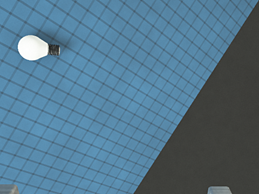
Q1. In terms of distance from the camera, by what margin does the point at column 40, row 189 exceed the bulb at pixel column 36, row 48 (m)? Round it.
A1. roughly 0.09 m

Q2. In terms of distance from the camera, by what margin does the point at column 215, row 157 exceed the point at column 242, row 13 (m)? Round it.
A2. roughly 1.33 m

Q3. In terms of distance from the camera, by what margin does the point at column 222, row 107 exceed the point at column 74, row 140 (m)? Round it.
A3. roughly 1.26 m

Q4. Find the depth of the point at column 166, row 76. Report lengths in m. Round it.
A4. roughly 0.43 m

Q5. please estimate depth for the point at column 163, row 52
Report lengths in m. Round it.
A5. roughly 0.41 m

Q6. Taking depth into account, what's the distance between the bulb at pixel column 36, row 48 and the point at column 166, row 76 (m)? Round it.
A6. roughly 0.20 m

